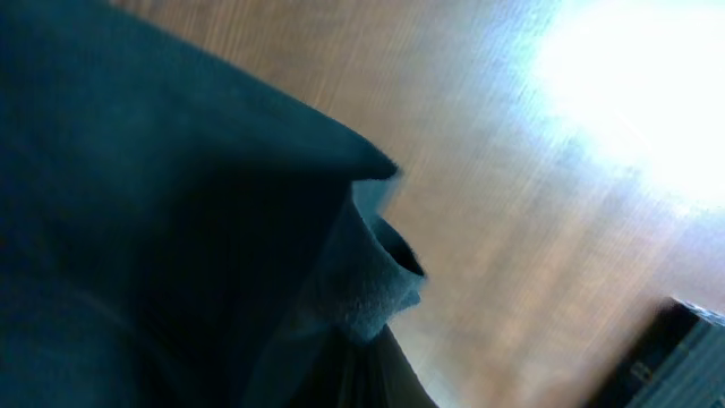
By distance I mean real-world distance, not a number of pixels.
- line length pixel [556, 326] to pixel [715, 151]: 13 cm
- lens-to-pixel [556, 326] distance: 23 cm
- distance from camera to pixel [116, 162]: 17 cm
